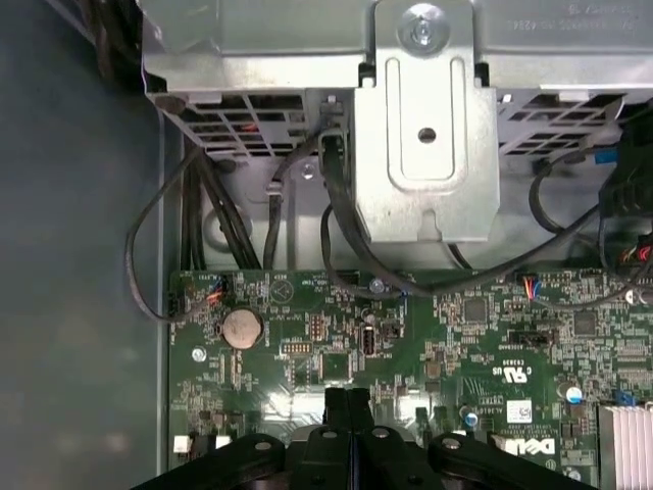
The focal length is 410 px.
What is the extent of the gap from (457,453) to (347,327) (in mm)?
114

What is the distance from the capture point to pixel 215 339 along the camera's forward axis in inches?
8.43

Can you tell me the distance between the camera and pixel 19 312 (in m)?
0.111

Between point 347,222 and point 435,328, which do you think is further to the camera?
point 435,328

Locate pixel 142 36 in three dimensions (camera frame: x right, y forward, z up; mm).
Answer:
(-64, 140, 75)

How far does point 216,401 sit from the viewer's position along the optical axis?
0.212 meters

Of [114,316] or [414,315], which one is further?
[414,315]

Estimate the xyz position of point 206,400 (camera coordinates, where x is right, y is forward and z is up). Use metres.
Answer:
(-0.062, 0.212, -0.080)

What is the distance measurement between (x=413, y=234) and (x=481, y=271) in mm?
96

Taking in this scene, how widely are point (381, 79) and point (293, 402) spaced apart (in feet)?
0.528

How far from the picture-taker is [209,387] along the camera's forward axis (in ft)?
0.698

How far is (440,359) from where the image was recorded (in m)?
0.212

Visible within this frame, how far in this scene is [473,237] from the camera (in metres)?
0.134

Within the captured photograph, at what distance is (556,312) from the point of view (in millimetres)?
212

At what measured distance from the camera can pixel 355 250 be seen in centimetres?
15.4

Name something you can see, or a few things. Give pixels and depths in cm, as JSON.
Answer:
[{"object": "metal drive cage", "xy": [422, 121], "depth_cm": 13.5}, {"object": "coin battery", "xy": [242, 328], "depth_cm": 20.8}]

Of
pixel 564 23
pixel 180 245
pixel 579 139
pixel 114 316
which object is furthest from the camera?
pixel 180 245
